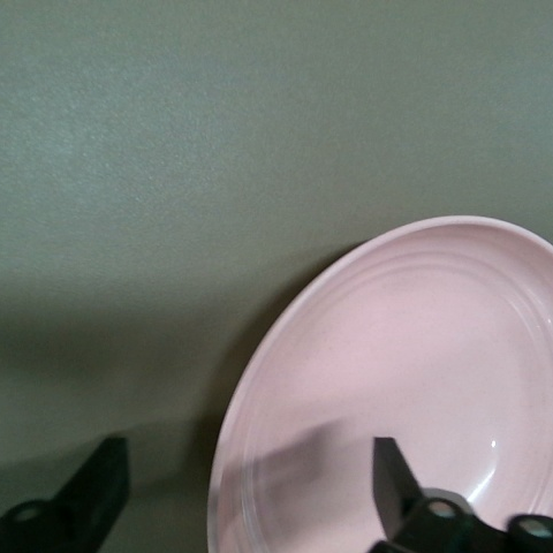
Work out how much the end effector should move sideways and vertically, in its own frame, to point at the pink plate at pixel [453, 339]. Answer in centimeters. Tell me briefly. Move 8.8 centimeters right and 3.4 centimeters up.
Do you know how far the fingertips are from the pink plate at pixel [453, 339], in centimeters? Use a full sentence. The distance from the fingertips to the pink plate at pixel [453, 339] is 10.1 centimeters.
